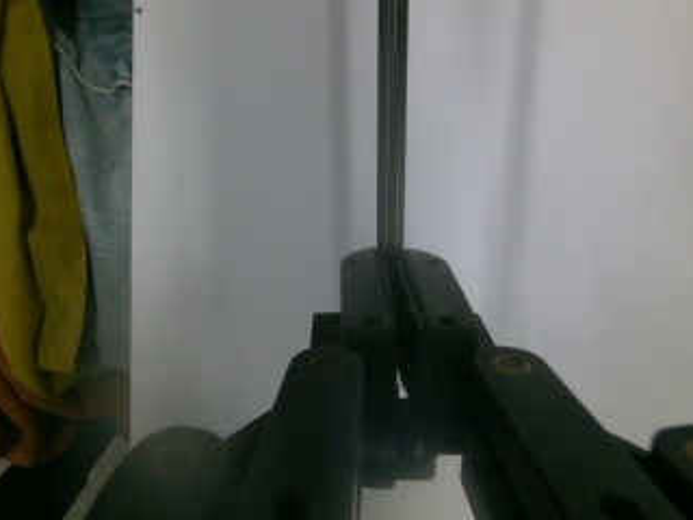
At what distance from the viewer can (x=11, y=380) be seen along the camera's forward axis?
0.248 meters

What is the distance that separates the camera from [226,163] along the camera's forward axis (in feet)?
0.549

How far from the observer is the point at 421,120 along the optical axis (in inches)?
6.20

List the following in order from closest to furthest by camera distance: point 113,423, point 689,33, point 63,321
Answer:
point 689,33, point 63,321, point 113,423

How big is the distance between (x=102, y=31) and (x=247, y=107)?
0.150m

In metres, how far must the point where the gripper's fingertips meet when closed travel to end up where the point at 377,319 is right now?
0.032

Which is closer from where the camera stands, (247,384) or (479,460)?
(479,460)

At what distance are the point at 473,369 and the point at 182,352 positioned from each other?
136 millimetres

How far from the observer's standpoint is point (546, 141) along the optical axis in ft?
0.504

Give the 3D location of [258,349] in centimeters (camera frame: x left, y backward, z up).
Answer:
(3.3, -17.6, -3.4)

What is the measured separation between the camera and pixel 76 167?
23.0 centimetres

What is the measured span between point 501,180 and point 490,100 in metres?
0.026

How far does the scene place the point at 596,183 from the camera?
15.3 centimetres

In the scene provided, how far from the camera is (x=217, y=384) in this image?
17.9 centimetres

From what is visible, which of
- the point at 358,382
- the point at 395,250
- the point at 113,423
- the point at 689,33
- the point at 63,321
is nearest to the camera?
the point at 358,382

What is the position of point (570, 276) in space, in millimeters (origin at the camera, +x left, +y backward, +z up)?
(-76, -159, -6)

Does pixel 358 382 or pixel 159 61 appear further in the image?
pixel 159 61

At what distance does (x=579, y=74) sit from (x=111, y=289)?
231mm

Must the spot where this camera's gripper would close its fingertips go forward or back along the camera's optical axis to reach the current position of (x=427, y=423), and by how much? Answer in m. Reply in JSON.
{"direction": "back", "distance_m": 0.033}

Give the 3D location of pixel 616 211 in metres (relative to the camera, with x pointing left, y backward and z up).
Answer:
(-0.089, -0.154, 0.016)

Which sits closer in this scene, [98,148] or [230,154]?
[230,154]

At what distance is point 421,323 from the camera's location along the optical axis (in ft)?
0.259

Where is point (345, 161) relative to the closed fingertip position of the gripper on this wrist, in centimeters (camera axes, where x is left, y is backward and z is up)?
(0.9, -5.0, 4.2)

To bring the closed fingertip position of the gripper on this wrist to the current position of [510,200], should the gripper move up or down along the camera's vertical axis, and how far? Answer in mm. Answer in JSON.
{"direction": "up", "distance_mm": 28}

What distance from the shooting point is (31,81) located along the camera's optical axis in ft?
0.707

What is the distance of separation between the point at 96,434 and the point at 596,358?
15.26 inches

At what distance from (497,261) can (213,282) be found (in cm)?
10.2
